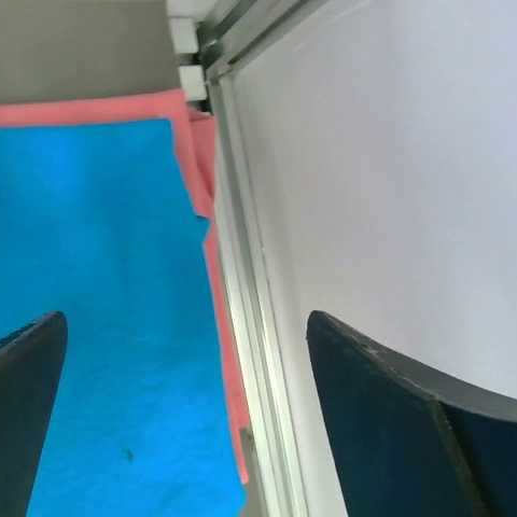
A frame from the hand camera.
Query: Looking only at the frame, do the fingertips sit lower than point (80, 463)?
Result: no
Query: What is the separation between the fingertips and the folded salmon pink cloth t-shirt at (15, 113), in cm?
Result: 13.1 cm
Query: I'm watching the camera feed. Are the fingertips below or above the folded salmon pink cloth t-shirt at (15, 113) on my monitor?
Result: below
